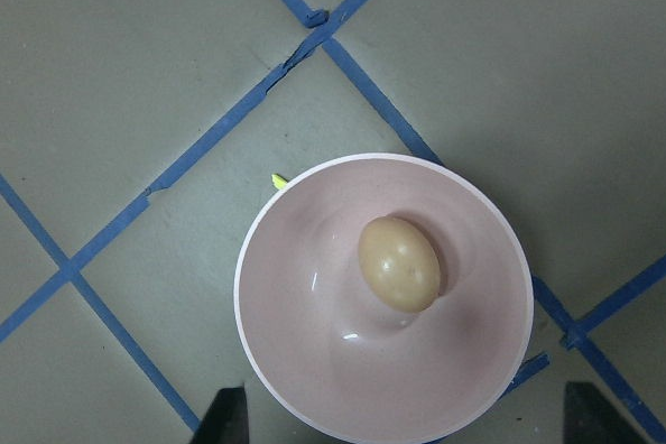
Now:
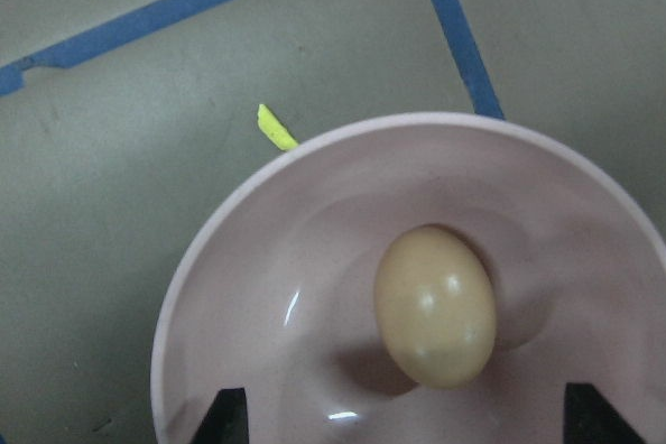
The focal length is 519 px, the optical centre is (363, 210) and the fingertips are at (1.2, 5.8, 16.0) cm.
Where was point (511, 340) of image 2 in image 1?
[459, 275]
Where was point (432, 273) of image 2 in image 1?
[387, 244]
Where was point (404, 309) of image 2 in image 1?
[373, 268]
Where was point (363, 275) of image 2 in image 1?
[355, 255]
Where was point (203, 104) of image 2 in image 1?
[242, 184]
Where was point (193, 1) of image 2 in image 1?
[221, 129]
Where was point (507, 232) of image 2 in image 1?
[429, 210]
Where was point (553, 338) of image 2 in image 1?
[480, 272]
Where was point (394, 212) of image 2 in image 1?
[360, 213]
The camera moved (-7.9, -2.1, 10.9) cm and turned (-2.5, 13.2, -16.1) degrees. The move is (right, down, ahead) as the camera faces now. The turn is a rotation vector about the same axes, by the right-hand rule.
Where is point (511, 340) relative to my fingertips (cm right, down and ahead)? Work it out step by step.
In image 1: (459, 275)
Lens distortion: small
Without the rotation = (459, 275) rotated by (2.5, -13.2, 16.1) degrees = (321, 259)
Disparity in x = 321 − 511 = -190 px
Pixels from centre = 321 − 363 = -42 px
Depth = (focal length × move right − pixels from centre × move ahead) ÷ disparity = (519 × (-7.9) − (-42) × 10.9) ÷ (-190) = (-4100.1 − (-457.8)) ÷ (-190) = -3642.3 ÷ (-190) = 19.2 cm
Right of the camera = (x − centre x) × depth ÷ focal length = (511 − 363) × 19.2 ÷ 519 = 5.5 cm
Down from the camera = (y − centre y) × depth ÷ focal length = (340 − 210) × 19.2 ÷ 519 = 4.8 cm
From the fingertips = (right, down, depth) − fingertips = (5.5, 4.8, 19.2) − (1.2, 5.8, 16.0) = (4.3, -1.0, 3.2) cm
Between the fingers? no
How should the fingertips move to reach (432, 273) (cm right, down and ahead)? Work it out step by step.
In image 1: (387, 244)
Lens distortion: small
Without the rotation = (387, 244) rotated by (2.5, -13.2, 16.1) degrees = (261, 210)
Disparity in x = 261 − 432 = -171 px
Pixels from centre = 261 − 363 = -102 px
Depth = (focal length × move right − pixels from centre × move ahead) ÷ disparity = (519 × (-7.9) − (-102) × 10.9) ÷ (-171) = (-4100.1 − (-1111.8)) ÷ (-171) = -2988.3 ÷ (-171) = 17.5 cm
Right of the camera = (x − centre x) × depth ÷ focal length = (432 − 363) × 17.5 ÷ 519 = 2.3 cm
Down from the camera = (y − centre y) × depth ÷ focal length = (273 − 210) × 17.5 ÷ 519 = 2.1 cm
From the fingertips = (right, down, depth) − fingertips = (2.3, 2.1, 17.5) − (1.2, 5.8, 16.0) = (1.1, -3.7, 1.5) cm
Between the fingers? no
